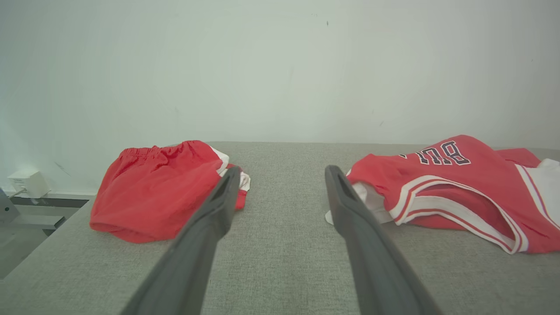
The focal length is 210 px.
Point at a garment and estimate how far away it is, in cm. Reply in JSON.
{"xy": [160, 180], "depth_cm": 28.2}
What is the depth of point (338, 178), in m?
0.098
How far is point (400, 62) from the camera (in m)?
0.535
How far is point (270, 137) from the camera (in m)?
0.627
